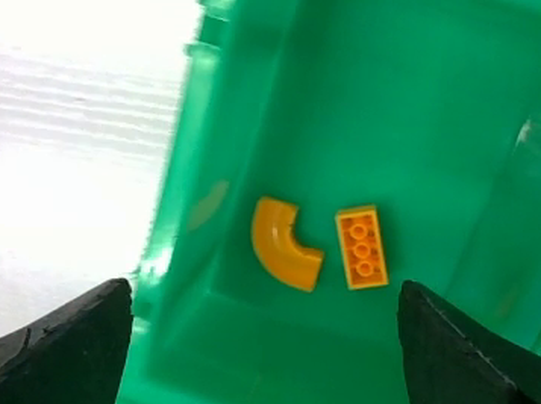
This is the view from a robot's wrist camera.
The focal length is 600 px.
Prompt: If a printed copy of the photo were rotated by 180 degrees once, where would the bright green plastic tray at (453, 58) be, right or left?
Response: left

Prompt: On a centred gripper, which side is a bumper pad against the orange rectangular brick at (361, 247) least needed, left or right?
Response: left

